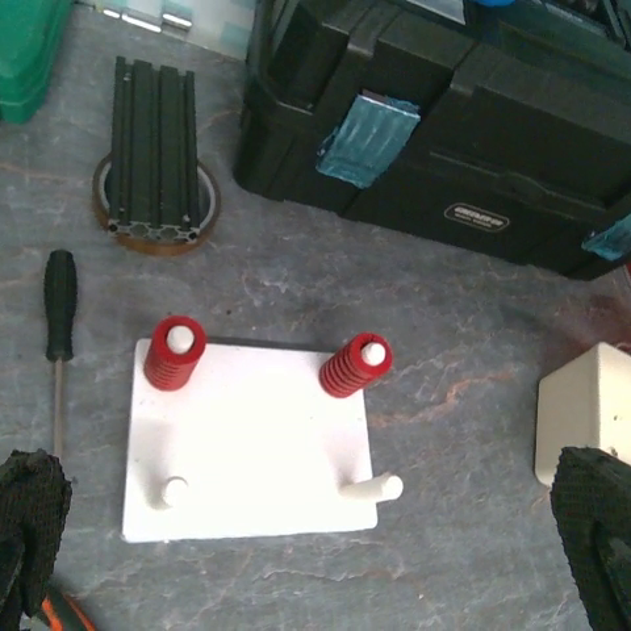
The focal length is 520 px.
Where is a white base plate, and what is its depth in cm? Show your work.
Position in the image: (266, 447)
Edge pixels: (129, 441), (367, 441)
Span in pixels = 367 - 129 = 238 px
Actual span: about 15.6 cm
Distance from the camera = focal length * actual span / span in pixels = 520 * 15.6 / 238 = 34.1 cm
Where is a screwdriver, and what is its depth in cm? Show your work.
Position in the image: (61, 272)
Edge pixels: (60, 250), (60, 456)
Span in pixels = 456 - 250 = 206 px
Actual span: about 12.9 cm
Distance from the camera = focal length * actual span / span in pixels = 520 * 12.9 / 206 = 32.6 cm
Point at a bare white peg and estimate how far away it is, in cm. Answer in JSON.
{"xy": [385, 487], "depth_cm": 28.9}
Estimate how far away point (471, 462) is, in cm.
40.9
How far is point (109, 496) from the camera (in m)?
0.298
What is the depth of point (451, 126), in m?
0.344
